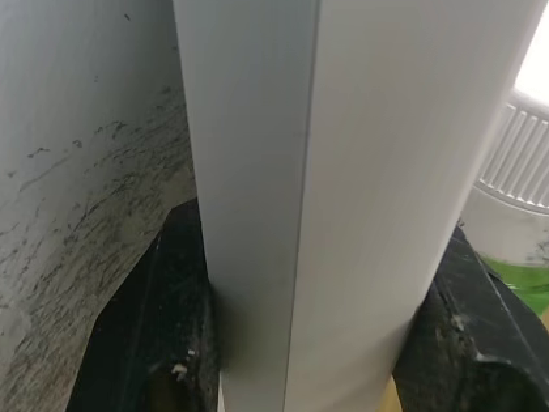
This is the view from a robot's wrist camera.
I'd like to know the distance between the spot at [97, 287] and the spot at [59, 145].
A: 0.08 meters
B: 0.03 meters
Answer: B
From the camera, how far is the spot at [22, 32]? No need to be exact.
Answer: 0.06 meters
Where along the depth axis is the spot at [28, 245], counting from the camera?
A: 0.76 meters
B: 0.16 meters
C: 0.35 meters
D: 0.08 meters
Answer: D
Is the spot at [97, 287] located more distant from the camera compared to the spot at [418, 310]?
A: Yes
B: No
Answer: A
What depth does the camera see the spot at [59, 145] at?
A: 0.07 meters
B: 0.15 meters
C: 0.02 meters
D: 0.03 meters
Answer: A
Need depth of the spot at [171, 292] from the camera.
A: 0.07 meters
B: 0.04 meters
Answer: A
What's the distance from my viewpoint to the spot at [319, 356]?
A: 0.05 meters
B: 0.11 meters
C: 0.07 meters
Answer: C
